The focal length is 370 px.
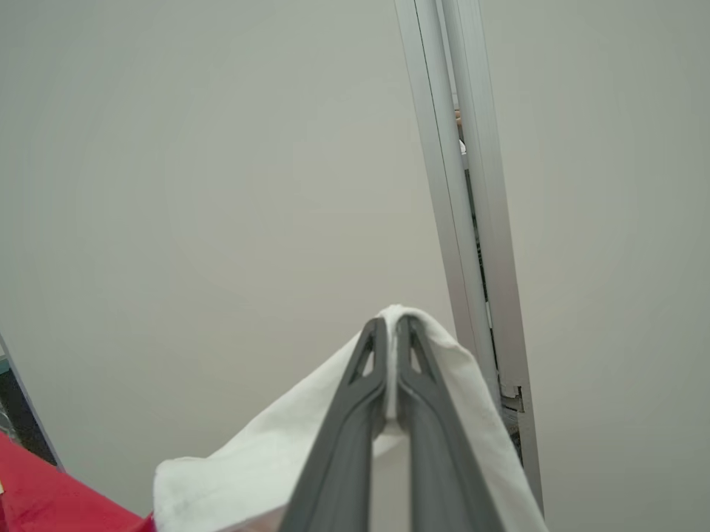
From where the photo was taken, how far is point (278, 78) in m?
0.404

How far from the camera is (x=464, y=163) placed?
0.359 metres

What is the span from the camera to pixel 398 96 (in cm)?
35.9

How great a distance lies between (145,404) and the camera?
64.1 cm

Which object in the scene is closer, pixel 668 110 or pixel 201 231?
pixel 668 110

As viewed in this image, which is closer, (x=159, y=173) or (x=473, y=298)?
(x=473, y=298)

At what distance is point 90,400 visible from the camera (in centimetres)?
70.7

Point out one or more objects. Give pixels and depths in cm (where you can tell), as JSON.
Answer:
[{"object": "garment", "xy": [268, 450]}, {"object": "red cloth", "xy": [25, 495]}, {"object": "metal post", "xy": [461, 222], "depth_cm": 37.1}]

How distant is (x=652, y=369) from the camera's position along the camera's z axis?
31.8cm

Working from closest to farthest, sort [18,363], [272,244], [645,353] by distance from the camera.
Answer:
[645,353]
[272,244]
[18,363]

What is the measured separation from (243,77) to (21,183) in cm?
48.5

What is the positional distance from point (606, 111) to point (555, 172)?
6.3 cm

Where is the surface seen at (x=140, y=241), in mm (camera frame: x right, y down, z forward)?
(-310, -36, 554)

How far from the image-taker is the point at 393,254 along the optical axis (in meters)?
0.403

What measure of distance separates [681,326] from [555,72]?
25.4cm

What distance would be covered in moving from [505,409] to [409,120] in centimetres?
33.1

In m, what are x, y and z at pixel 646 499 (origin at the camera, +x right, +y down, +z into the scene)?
(0.301, 0.243, 0.345)

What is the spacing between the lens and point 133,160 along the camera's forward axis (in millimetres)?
520
